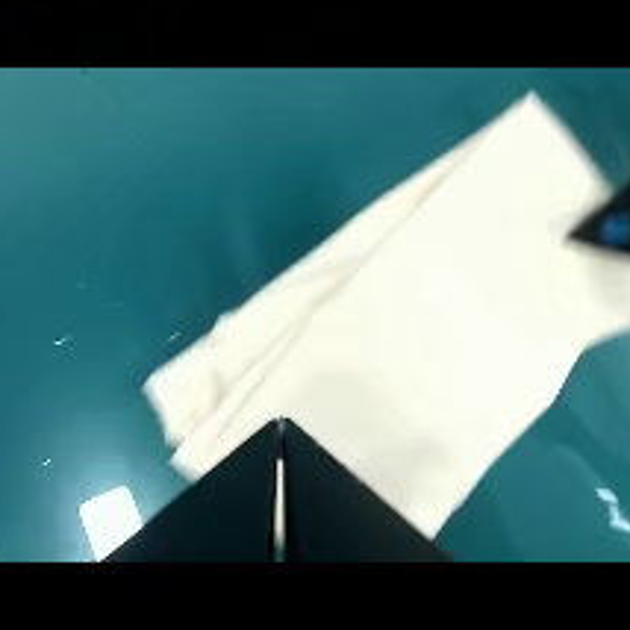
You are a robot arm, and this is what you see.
Please estimate how far the spot at pixel (92, 390) lies from the spot at pixel (307, 154). Round it. Reply in plain English. Taking depth into account, the spot at pixel (92, 390) and the spot at pixel (307, 154) are 0.24 meters apart.
Determine the additional camera distance of the spot at pixel (575, 142) over the spot at pixel (169, 448). Round it. Reply in plain English. Measured from the camera, the spot at pixel (575, 142) sits behind the spot at pixel (169, 448) by 0.10 meters.
how far between the spot at pixel (575, 142) and the spot at pixel (169, 448)
Round it. Reply in plain English. Between the spot at pixel (575, 142) and the spot at pixel (169, 448), the distance is 0.39 meters.
If I'm looking through this camera, how far away is the spot at pixel (307, 154)? Round it. Reply in plain English. Relative to the camera, the spot at pixel (307, 154) sits at a depth of 0.55 meters.
So how far is the spot at pixel (310, 325) from the spot at pixel (390, 122)? Round it. Reply in plain English. The Euclidean distance from the spot at pixel (310, 325) to the spot at pixel (390, 122) measures 0.18 meters.
